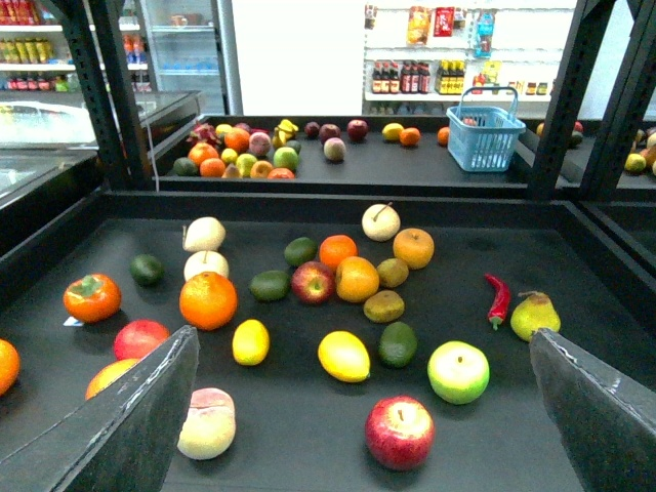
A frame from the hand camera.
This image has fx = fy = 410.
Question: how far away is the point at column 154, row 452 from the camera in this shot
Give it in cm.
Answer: around 8.1 centimetres

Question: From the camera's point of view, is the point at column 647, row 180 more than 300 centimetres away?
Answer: no

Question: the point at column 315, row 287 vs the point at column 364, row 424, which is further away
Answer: the point at column 315, row 287

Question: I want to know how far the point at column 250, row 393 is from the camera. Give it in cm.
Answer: around 59.3 centimetres

